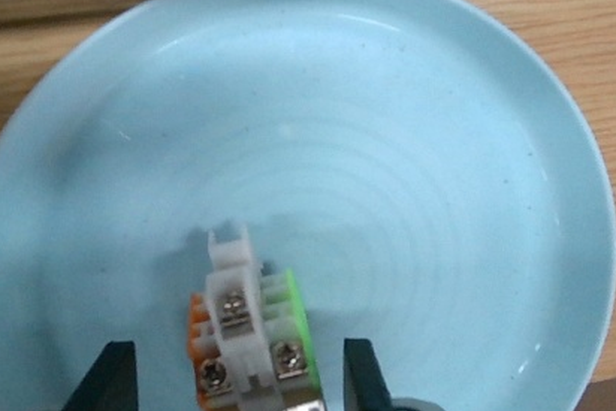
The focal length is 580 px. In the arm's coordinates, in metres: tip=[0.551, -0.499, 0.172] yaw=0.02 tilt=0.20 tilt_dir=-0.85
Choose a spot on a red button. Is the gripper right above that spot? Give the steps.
Red button: at (250, 362)
Going straight down, the gripper lands at: (240, 368)
Offset right in the picture ≈ 0.002 m
Offset up in the picture ≈ 0.013 m
Picture right, in the arm's axes = (cos(yaw), sin(yaw)) = (cos(0.02), sin(0.02)) = (1.000, 0.020)
Picture up, in the arm's axes = (-sin(yaw), cos(yaw)) = (-0.020, 1.000)
Move = offset right · picture right + offset up · picture up = 0.002 · (1.000, 0.020) + 0.013 · (-0.020, 1.000) = (0.002, 0.013) m
Target = tip + move = (0.551, -0.499) + (0.002, 0.013) = (0.553, -0.486) m
Length of the move = √(0.002² + 0.013²) = 0.013 m
Lined up (within 0.02 m)? 0.013 < 0.02, so yes
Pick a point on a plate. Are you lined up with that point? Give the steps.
Plate: at (392, 144)
Going straight down, the gripper lands at: (240, 368)
Offset right in the picture ≈ 0.048 m
Offset up in the picture ≈ 0.060 m
Picture right, in the arm's axes = (cos(yaw), sin(yaw)) = (cos(0.02), sin(0.02)) = (1.000, 0.020)
Picture up, in the arm's axes = (-sin(yaw), cos(yaw)) = (-0.020, 1.000)
Move = offset right · picture right + offset up · picture up = 0.048 · (1.000, 0.020) + 0.060 · (-0.020, 1.000) = (0.047, 0.061) m
Target = tip + move = (0.551, -0.499) + (0.047, 0.061) = (0.598, -0.438) m
Length of the move = √(0.047² + 0.061²) = 0.077 m
Lined up (within 0.02 m)? 0.077 ≥ 0.02, so no
